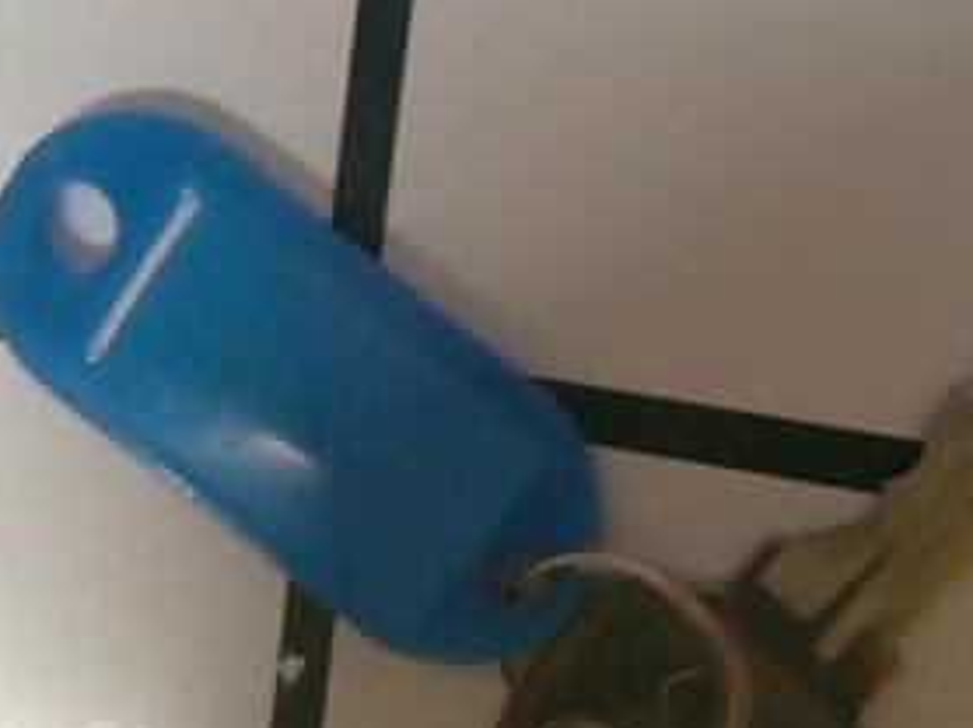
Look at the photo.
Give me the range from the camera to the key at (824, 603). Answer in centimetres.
9.1 cm.
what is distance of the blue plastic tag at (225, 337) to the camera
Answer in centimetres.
9.3 cm.
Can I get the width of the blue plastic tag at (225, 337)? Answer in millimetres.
20 mm.
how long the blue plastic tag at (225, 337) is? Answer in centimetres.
4.4 cm.
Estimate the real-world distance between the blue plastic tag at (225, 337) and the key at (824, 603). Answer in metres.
0.043 m.
